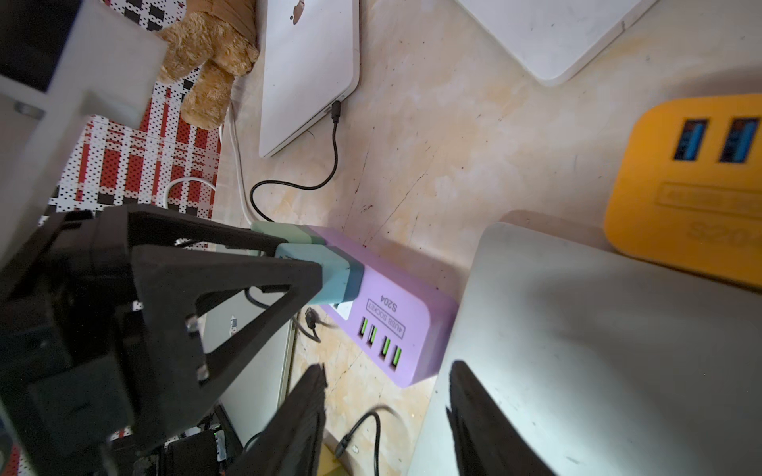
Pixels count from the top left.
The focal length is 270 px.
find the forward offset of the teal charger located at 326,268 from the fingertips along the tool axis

74 mm.

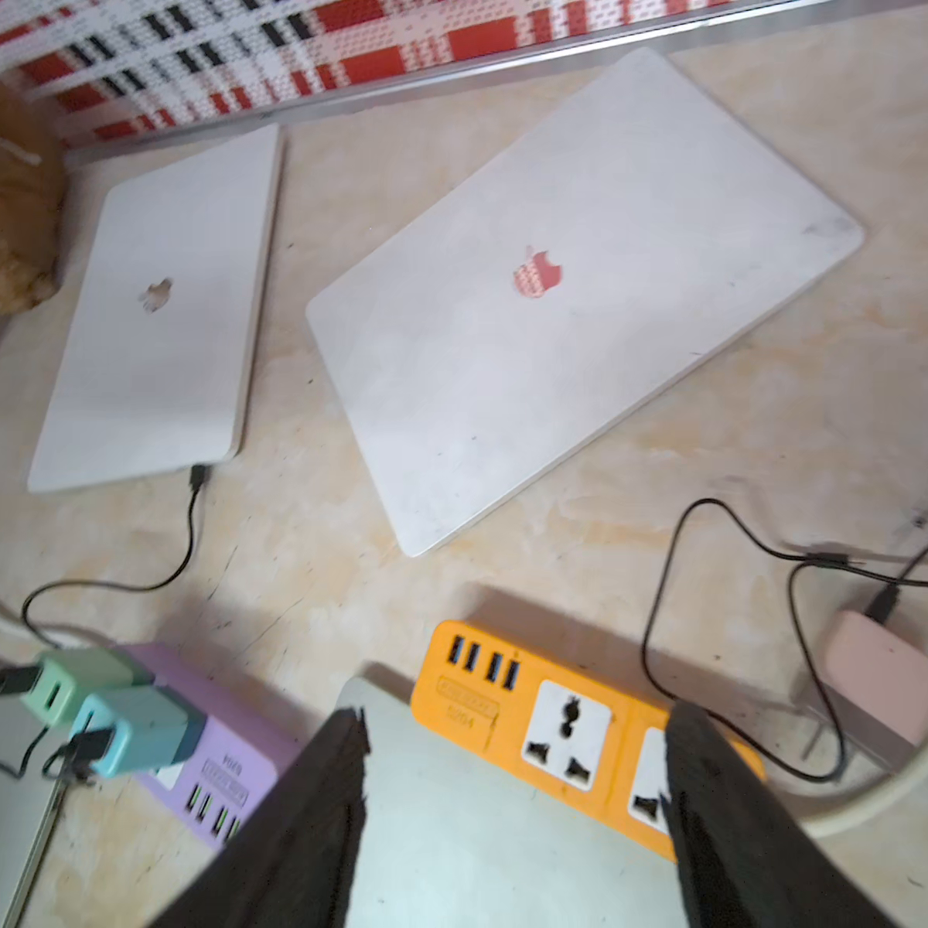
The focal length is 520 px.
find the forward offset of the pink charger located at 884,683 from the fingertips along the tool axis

90 mm.

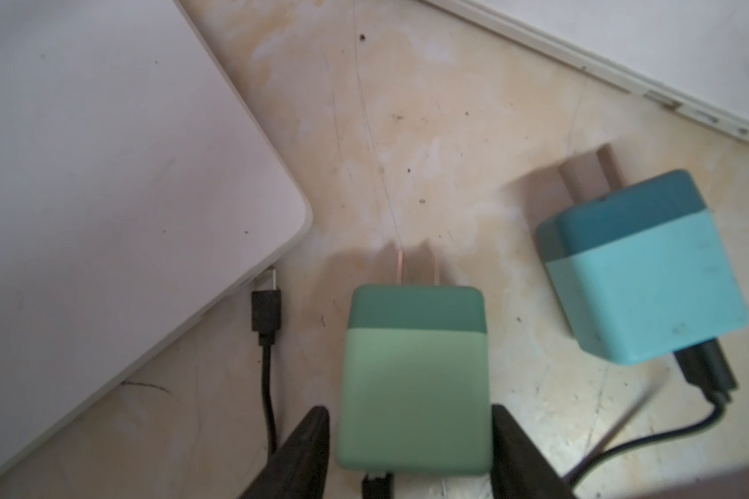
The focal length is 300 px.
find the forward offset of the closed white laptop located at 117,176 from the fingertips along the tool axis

47 mm.

